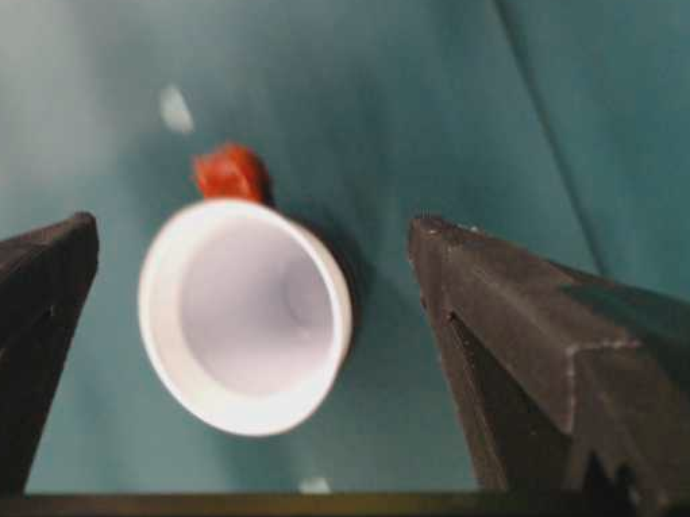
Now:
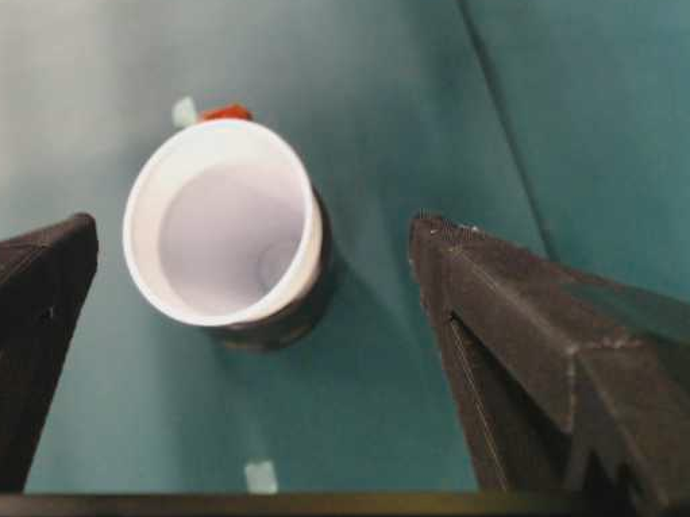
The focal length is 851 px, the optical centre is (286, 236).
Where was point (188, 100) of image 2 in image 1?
[177, 97]
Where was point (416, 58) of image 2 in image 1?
[425, 14]
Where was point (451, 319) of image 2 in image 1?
on the gripper
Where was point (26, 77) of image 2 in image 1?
out of view
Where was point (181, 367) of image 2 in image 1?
hidden
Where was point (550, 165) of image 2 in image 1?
[583, 132]
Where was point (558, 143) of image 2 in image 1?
[591, 105]
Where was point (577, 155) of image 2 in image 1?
[613, 117]
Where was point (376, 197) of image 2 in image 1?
[395, 189]
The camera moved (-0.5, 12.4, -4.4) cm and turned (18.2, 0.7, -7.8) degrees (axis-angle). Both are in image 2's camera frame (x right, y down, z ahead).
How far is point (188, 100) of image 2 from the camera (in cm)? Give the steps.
Match in image 1: (177, 97)
Lens distortion: small
Without the rotation = (177, 97) rotated by (-18.2, -0.7, 7.8) degrees = (168, 354)
Parallax in y = 354 - 100 = 254 px
Pixels from centre = 354 - 236 = 118 px
Depth = (focal length * move down - pixels from centre * move ahead) / parallax = (851 * 12.4 - 118 * (-4.4)) / 254 = (10552.4 - (-519.2)) / 254 = 11071.6 / 254 = 43.6 cm
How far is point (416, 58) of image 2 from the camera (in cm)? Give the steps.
Match in image 1: (425, 14)
Lens distortion: small
Without the rotation = (425, 14) rotated by (-18.2, -0.7, 7.8) degrees = (420, 308)
Parallax in y = 308 - 58 = 250 px
Pixels from centre = 308 - 236 = 72 px
Depth = (focal length * move down - pixels from centre * move ahead) / parallax = (851 * 12.4 - 72 * (-4.4)) / 250 = (10552.4 - (-316.8)) / 250 = 10869.2 / 250 = 43.5 cm
